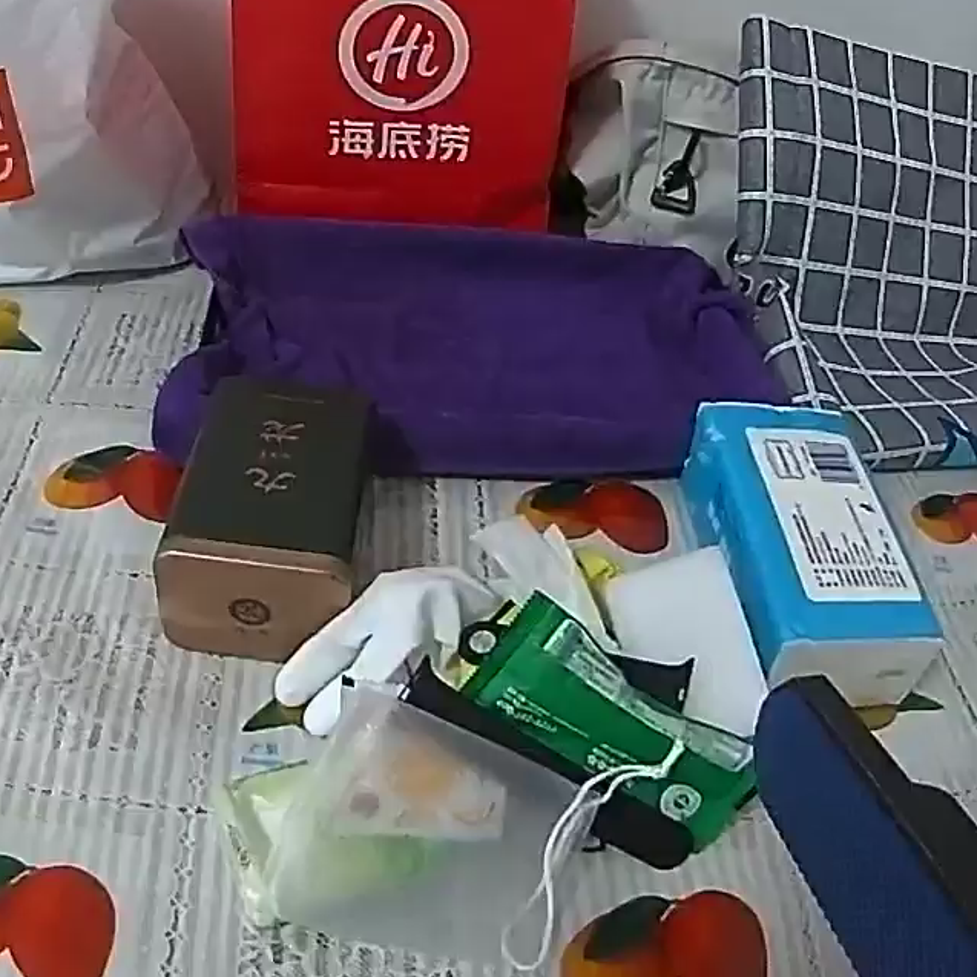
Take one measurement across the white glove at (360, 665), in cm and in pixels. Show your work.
Actual size ≈ 8.7 cm
Edges: (302, 719), (462, 573)
Size in pixels = √((462 − 302)² + (719 − 573)²) = 217 px
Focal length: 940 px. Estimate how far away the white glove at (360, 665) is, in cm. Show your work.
Depth = focal length × actual size / size in pixels = 940 × 8.7 / 217 = 37.7 cm
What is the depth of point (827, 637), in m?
0.353
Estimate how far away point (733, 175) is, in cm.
62.8
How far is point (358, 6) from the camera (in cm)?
56.8
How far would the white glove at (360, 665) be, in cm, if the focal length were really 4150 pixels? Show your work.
Depth = focal length × actual size / size in pixels = 4150 × 8.7 / 217 = 166.4 cm
